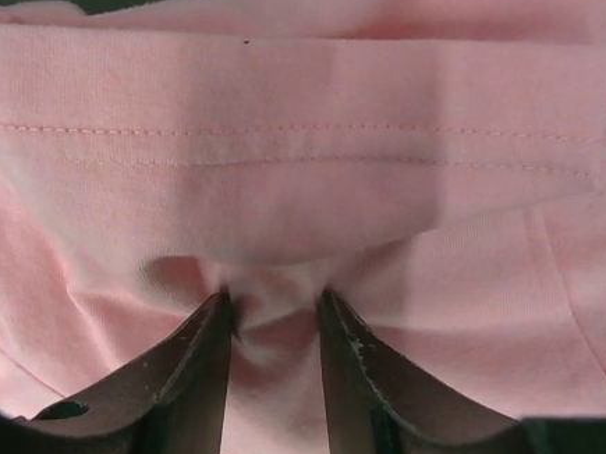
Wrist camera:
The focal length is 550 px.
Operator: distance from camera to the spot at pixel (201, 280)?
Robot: 14.4 cm
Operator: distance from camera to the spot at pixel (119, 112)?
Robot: 12.3 cm
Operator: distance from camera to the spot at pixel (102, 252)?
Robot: 13.9 cm
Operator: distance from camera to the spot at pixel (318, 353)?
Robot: 14.9 cm
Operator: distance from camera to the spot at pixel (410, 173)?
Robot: 12.7 cm
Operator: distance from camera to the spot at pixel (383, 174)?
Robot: 12.8 cm
